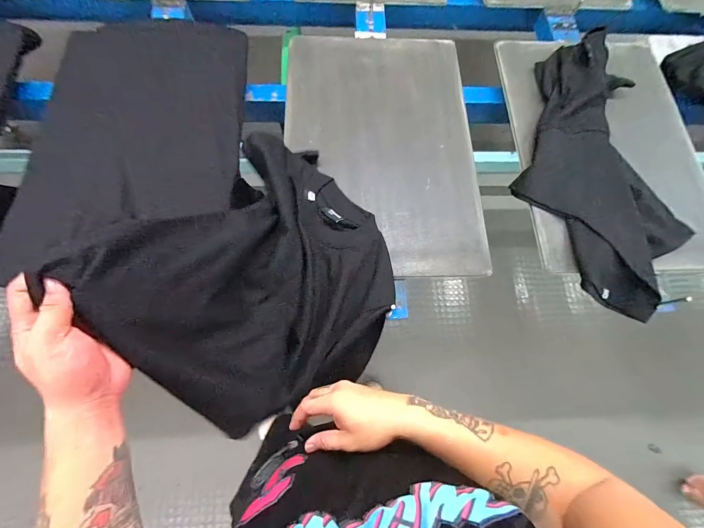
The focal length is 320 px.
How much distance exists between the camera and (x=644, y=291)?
0.582m

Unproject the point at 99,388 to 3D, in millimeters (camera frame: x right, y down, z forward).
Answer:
(-239, 118, 300)

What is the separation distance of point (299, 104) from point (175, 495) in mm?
763

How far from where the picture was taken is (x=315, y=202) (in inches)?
23.82

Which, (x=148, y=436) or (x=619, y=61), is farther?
(x=619, y=61)

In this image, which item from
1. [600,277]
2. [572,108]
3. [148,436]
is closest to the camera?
[148,436]

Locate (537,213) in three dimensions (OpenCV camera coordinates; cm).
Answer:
(37.8, -10.2, 64.5)

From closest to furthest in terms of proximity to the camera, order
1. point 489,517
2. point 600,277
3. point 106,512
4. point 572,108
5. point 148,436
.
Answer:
1. point 489,517
2. point 106,512
3. point 148,436
4. point 600,277
5. point 572,108

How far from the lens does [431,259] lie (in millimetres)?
608

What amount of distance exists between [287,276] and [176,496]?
394 millimetres

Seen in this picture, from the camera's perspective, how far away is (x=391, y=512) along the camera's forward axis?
265mm

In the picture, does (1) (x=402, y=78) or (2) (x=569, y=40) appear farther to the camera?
(2) (x=569, y=40)

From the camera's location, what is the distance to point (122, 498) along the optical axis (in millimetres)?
293

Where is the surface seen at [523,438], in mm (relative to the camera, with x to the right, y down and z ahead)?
(202, 204, 371)

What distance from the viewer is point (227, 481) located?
1.892ft

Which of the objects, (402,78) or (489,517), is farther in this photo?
(402,78)

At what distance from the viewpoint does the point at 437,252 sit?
2.006ft

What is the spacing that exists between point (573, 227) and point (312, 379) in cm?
57.8

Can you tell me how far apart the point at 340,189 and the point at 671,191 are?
2.609ft

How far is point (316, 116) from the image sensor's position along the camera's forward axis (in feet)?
2.273

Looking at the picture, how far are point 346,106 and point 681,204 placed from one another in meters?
0.812

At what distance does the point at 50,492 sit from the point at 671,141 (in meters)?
1.198

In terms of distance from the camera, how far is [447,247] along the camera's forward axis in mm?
615
